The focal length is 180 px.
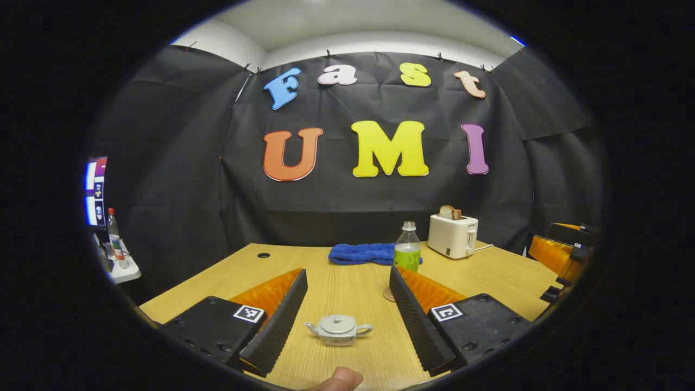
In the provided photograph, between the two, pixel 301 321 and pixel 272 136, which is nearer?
pixel 301 321

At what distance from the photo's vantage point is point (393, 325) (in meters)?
0.24

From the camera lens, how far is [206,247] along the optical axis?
1.996ft

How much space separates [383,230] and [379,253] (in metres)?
0.17

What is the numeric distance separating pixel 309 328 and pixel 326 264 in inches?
13.91

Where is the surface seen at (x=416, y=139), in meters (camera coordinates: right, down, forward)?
(0.315, -0.313, 0.701)

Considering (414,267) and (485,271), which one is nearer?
(414,267)

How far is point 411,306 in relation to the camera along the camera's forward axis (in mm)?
87

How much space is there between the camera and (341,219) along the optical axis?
2.395ft

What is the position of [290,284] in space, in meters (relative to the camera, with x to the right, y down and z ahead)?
(-0.046, 0.078, 0.120)

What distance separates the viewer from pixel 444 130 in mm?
685

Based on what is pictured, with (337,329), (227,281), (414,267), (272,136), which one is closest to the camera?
(337,329)

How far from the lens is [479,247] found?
1.822ft

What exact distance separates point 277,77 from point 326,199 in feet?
3.12

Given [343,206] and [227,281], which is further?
[343,206]

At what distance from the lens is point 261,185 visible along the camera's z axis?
743 mm

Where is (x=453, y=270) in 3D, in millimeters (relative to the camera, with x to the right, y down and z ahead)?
(329, 249, 427)

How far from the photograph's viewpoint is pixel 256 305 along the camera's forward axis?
79 mm

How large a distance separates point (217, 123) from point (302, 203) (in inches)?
28.17

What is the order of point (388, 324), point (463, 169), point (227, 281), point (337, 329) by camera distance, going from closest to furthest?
point (337, 329) → point (388, 324) → point (227, 281) → point (463, 169)

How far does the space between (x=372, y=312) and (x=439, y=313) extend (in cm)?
30.1

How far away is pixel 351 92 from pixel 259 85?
615 millimetres

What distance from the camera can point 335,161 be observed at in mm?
748
